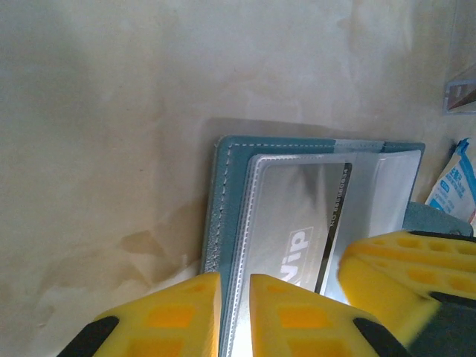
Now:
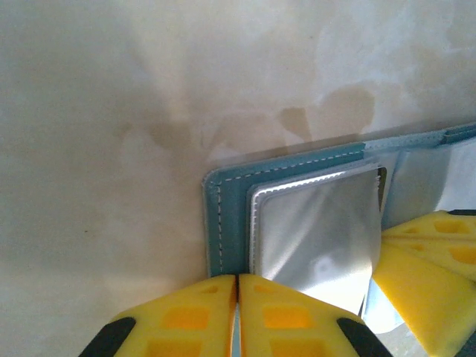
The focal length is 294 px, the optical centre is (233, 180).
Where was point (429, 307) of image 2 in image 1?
out of view
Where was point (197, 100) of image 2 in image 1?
[10, 258]
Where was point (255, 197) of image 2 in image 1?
moved
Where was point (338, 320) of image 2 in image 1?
on the gripper
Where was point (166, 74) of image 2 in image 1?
out of view
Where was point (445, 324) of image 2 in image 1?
out of view
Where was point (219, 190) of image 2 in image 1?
moved
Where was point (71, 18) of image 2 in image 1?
out of view
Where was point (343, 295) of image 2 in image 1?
out of view
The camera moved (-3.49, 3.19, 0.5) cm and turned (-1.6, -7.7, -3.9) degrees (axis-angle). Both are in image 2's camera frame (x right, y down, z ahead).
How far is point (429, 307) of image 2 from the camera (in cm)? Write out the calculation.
Match in image 1: out of view, so can't triangulate
Depth ≈ 9.4 cm
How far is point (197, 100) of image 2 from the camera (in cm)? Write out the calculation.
Match in image 1: (10, 258)
Lens distortion: small
Without the rotation = (10, 258) rotated by (1.6, 7.7, 3.9) degrees = (64, 230)
Parallax in x = 64 - 197 = -133 px
Pixels from centre = 64 - 233 = -169 px
Depth = (focal length · move right - pixels from centre · move ahead) / parallax = (294 · (-3.49) - (-169) · 0.5) / (-133) = (-1026.06 - (-84.5)) / (-133) = -941.56 / (-133) = 7.1 cm
